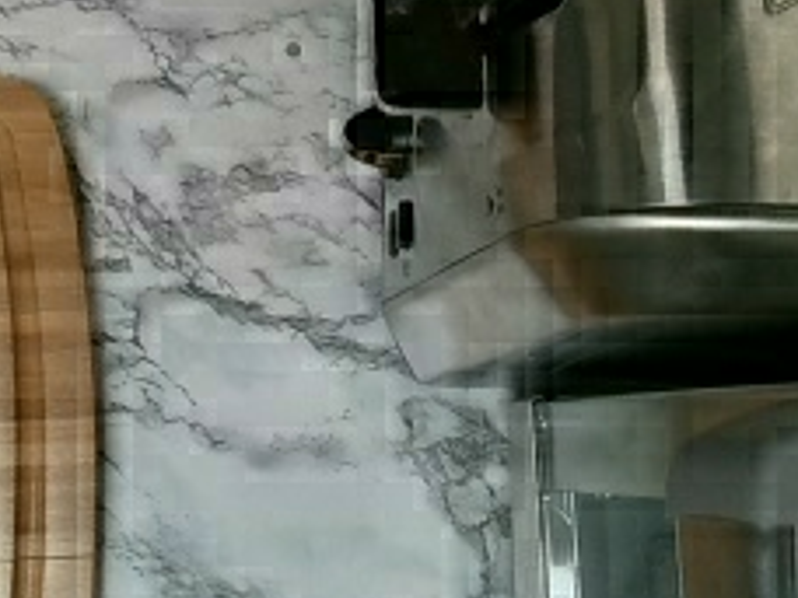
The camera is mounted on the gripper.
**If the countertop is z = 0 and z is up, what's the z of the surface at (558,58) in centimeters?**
16.3 cm

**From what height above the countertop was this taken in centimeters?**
39.4 cm

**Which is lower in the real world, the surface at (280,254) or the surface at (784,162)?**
The surface at (280,254)

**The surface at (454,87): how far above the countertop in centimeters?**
13.7 cm

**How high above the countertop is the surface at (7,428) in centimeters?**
1.9 cm

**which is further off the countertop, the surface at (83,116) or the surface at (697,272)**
The surface at (697,272)

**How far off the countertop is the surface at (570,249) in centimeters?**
15.9 cm

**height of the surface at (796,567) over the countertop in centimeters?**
22.1 cm

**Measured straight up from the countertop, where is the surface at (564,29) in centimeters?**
16.6 cm

